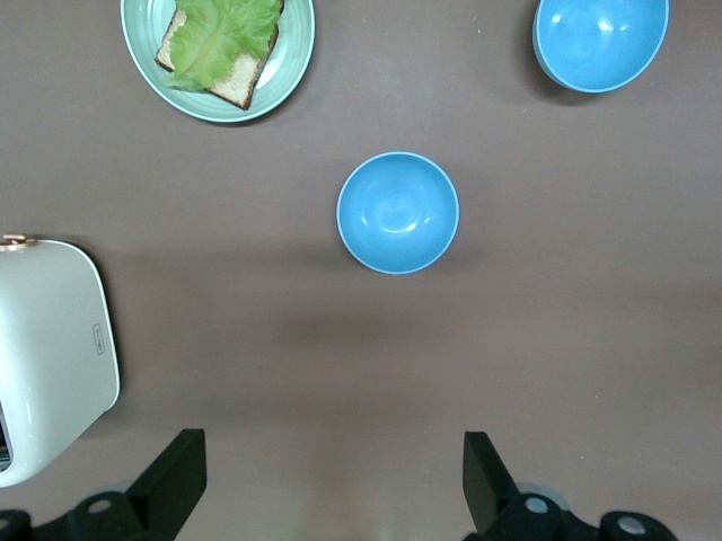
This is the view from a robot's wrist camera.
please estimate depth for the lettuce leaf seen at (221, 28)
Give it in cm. roughly 44.6 cm
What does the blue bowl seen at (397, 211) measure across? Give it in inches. roughly 5.3 in
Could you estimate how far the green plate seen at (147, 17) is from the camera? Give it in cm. roughly 46.1 cm
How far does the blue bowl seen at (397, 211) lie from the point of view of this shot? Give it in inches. roughly 20.2 in
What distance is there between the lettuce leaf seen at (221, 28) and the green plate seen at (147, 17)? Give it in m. roughly 0.088 m
